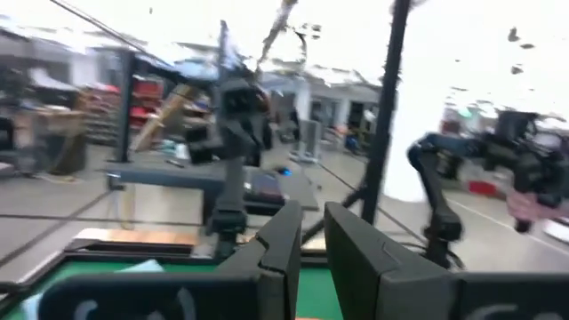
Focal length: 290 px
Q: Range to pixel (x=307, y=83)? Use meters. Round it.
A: ~3.90 meters.
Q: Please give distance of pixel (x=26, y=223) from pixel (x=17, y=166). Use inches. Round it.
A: ~47 inches.
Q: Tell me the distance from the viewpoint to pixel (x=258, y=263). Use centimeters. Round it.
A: ~6 centimeters.
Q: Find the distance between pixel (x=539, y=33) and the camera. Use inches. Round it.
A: ~120 inches.
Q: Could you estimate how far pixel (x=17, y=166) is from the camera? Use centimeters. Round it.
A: ~323 centimeters.
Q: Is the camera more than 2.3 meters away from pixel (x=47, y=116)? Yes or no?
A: Yes.
